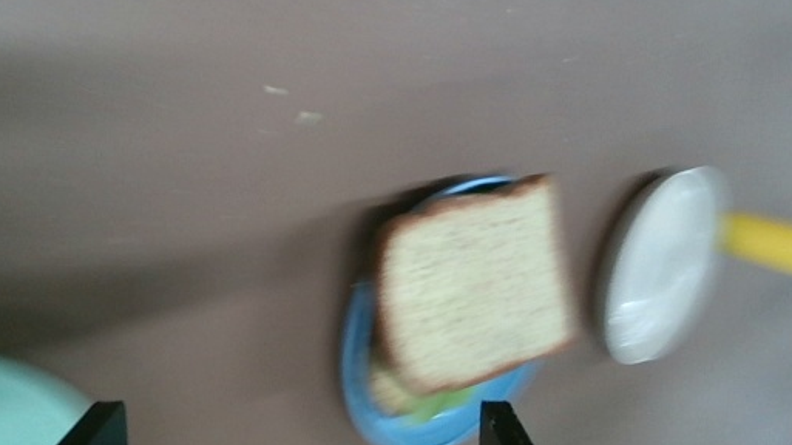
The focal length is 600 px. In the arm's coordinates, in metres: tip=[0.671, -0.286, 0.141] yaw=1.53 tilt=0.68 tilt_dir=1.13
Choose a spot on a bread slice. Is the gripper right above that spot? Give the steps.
Bread slice: at (473, 292)
Going straight down, the gripper lands at: (129, 242)
Gap right in the image: about 0.198 m
Gap up in the image: about -0.080 m
Image right, in the arm's axes = (cos(yaw), sin(yaw)) = (cos(1.53), sin(1.53)) = (0.041, 0.999)
Image up, in the arm's axes = (-sin(yaw), cos(yaw)) = (-0.999, 0.041)
Move = gap right * image right + gap up * image up = 0.198 * (0.041, 0.999) + (-0.080) * (-0.999, 0.041) = (0.088, 0.195) m
Target = tip + move = (0.671, -0.286) + (0.088, 0.195) = (0.759, -0.091) m
Length of the move = sqrt(0.088^2 + 0.195^2) = 0.214 m
Lined up (within 0.02 m)? 0.214 >= 0.02, so no
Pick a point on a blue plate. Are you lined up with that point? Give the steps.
Blue plate: at (402, 436)
Going straight down, the gripper lands at: (129, 242)
Gap right in the image: about 0.162 m
Gap up in the image: about -0.194 m
Image right, in the arm's axes = (cos(yaw), sin(yaw)) = (cos(1.53), sin(1.53)) = (0.041, 0.999)
Image up, in the arm's axes = (-sin(yaw), cos(yaw)) = (-0.999, 0.041)
Move = gap right * image right + gap up * image up = 0.162 * (0.041, 0.999) + (-0.194) * (-0.999, 0.041) = (0.200, 0.154) m
Target = tip + move = (0.671, -0.286) + (0.200, 0.154) = (0.871, -0.132) m
Length of the move = sqrt(0.200^2 + 0.154^2) = 0.252 m
Lined up (within 0.02 m)? 0.252 >= 0.02, so no
